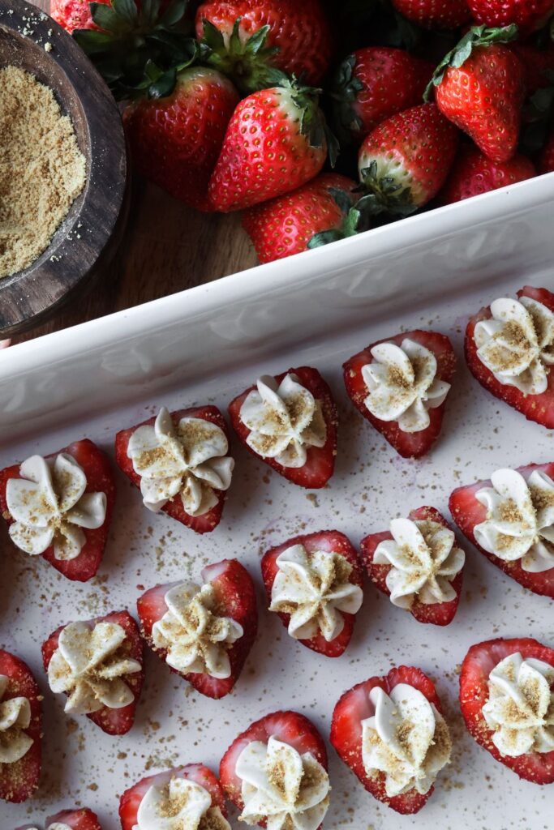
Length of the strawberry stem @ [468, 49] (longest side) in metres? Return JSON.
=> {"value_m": 0.032}
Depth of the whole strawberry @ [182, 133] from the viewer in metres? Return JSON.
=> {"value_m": 0.473}
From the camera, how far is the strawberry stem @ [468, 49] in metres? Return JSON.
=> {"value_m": 0.448}
